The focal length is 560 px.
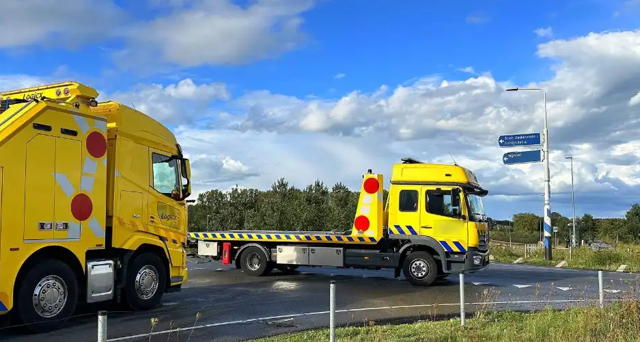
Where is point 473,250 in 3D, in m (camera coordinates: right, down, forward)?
(3.85, 1.98, 13.98)

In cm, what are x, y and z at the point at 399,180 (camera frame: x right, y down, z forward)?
(210, 25, 1467)

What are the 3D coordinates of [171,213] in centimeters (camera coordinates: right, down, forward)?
(-287, 83, 1067)

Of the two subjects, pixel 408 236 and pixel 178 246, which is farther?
pixel 408 236

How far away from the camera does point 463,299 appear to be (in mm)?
7821

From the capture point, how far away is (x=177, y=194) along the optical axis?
10857 mm

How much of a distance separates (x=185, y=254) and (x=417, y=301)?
4.87 m

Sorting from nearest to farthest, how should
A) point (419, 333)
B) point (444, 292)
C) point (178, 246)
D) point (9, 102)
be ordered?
point (419, 333), point (9, 102), point (178, 246), point (444, 292)

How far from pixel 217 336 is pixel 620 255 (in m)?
20.6

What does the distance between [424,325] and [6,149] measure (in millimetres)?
6217

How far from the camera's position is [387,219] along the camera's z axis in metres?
14.8

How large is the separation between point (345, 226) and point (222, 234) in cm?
1748

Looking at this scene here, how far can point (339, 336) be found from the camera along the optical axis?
711cm

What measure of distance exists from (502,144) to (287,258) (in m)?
13.3

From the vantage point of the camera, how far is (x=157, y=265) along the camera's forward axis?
10234 mm

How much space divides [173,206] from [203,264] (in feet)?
38.8

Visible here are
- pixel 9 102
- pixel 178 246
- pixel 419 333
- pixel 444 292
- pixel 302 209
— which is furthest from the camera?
pixel 302 209

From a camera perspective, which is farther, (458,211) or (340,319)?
(458,211)

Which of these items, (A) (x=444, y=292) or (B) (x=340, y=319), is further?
(A) (x=444, y=292)

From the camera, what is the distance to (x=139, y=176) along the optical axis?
9867 millimetres

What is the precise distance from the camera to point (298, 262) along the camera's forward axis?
15.7 metres

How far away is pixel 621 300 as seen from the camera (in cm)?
823

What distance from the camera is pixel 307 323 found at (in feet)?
29.1
